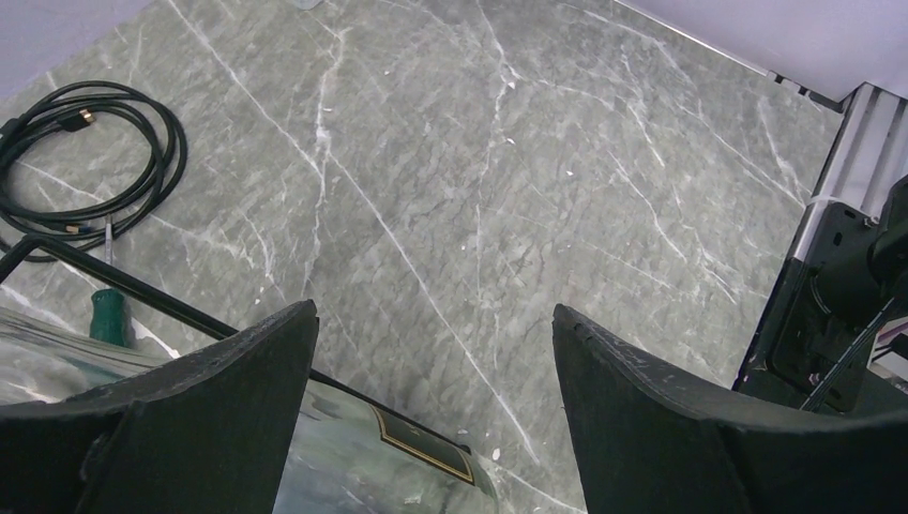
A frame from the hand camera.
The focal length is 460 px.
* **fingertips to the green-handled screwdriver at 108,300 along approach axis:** 116 millimetres
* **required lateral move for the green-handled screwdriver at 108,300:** left
